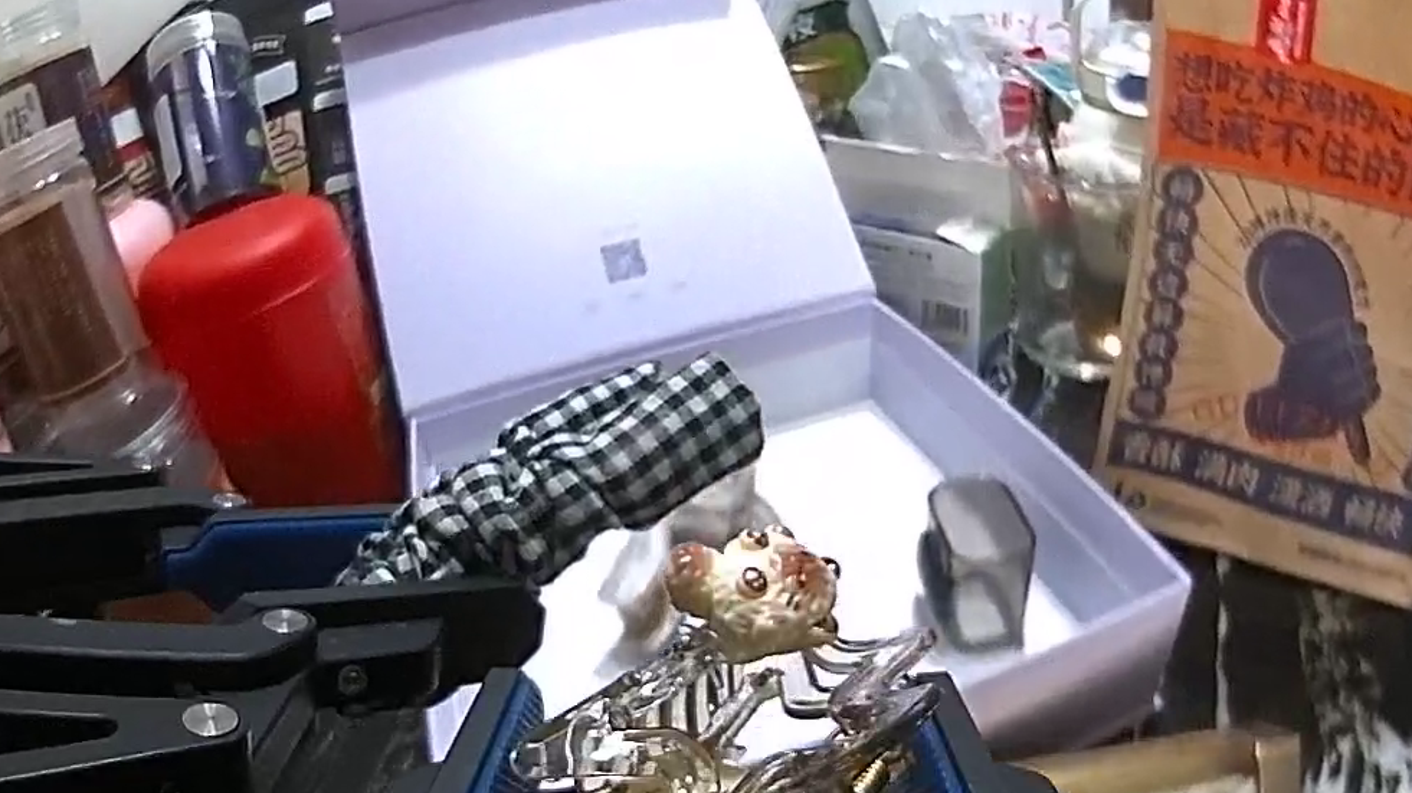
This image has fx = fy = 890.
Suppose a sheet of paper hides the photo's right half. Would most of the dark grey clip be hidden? Yes
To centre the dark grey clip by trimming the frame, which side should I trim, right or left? Left
